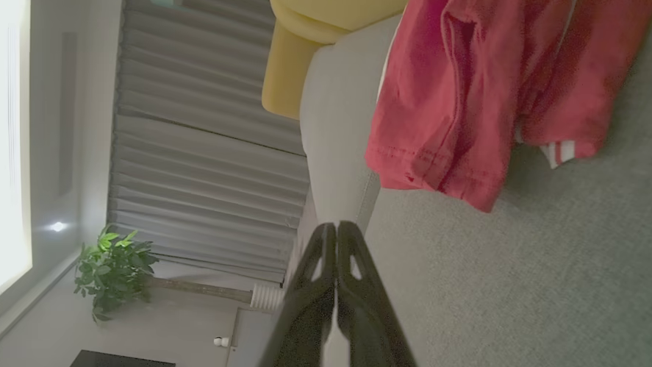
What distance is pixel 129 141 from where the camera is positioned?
3.85 meters

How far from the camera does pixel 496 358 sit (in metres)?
0.18

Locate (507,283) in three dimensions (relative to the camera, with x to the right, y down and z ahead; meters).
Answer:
(0.096, 0.053, 0.186)

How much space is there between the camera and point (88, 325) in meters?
3.09

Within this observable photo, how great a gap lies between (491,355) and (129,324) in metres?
3.75

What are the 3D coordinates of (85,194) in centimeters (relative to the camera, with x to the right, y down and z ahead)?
(-260.3, 12.2, 393.1)

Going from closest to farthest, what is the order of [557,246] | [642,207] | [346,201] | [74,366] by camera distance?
[642,207] < [557,246] < [346,201] < [74,366]

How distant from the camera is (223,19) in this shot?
357.1cm

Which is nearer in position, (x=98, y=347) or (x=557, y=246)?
(x=557, y=246)

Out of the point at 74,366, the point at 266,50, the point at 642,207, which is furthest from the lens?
the point at 266,50

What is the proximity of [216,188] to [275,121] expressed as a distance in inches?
39.56

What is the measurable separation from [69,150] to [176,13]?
1.69m

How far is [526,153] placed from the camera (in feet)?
0.64

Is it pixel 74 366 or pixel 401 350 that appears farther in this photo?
pixel 74 366

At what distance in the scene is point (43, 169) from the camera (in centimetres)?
325.0

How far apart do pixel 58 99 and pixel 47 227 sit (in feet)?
4.06

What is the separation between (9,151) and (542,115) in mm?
3419

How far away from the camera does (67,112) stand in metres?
3.41

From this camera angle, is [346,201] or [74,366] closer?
[346,201]

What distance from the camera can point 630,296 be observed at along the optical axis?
0.13 m

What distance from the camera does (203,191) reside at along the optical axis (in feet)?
13.37

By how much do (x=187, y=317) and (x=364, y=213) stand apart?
3.44 metres

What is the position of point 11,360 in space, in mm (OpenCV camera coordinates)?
(-2354, 1316, 2583)
